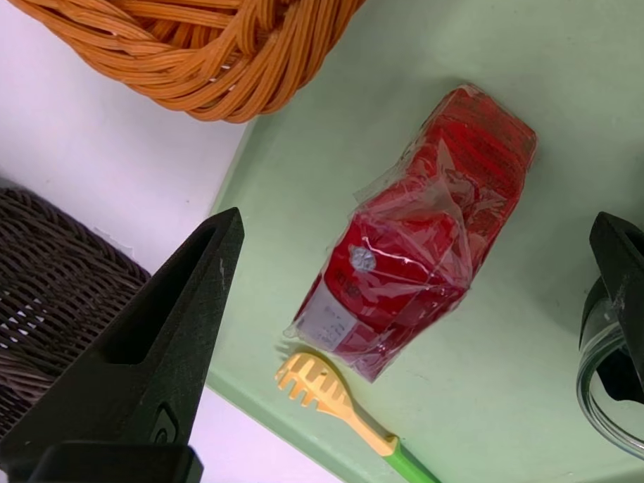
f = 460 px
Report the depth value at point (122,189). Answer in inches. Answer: About 11.5 in
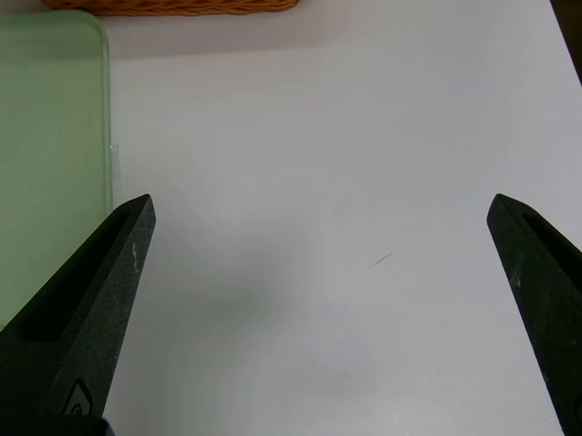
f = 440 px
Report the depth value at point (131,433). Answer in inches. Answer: About 11.2 in
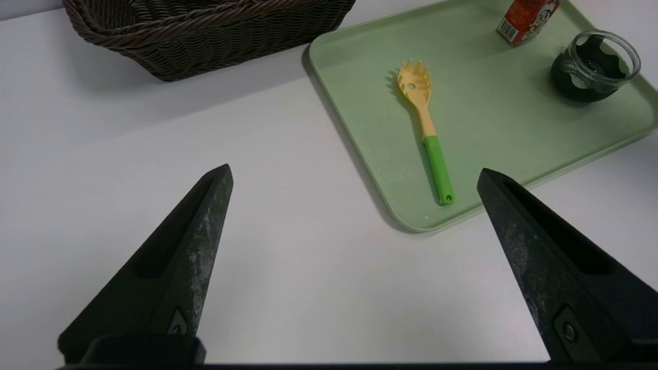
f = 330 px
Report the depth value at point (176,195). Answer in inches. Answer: About 12.9 in
